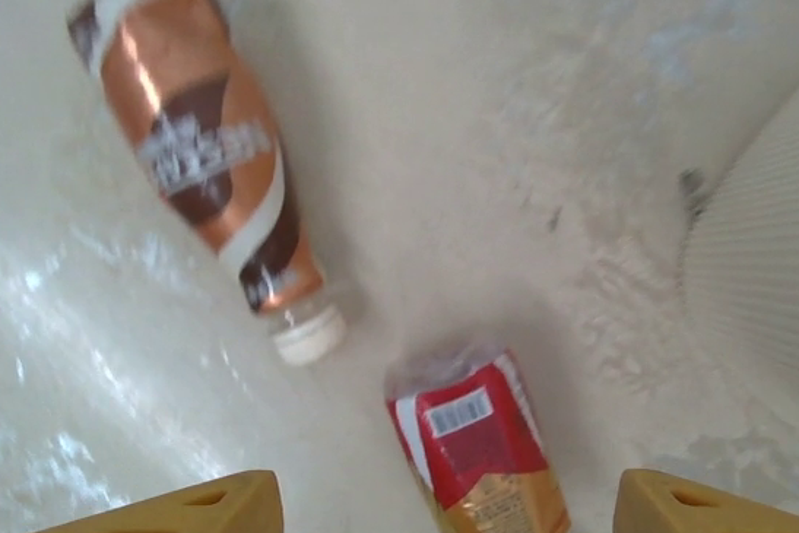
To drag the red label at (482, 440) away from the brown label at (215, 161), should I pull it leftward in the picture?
no
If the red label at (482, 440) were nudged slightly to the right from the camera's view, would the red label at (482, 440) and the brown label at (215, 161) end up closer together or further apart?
further apart
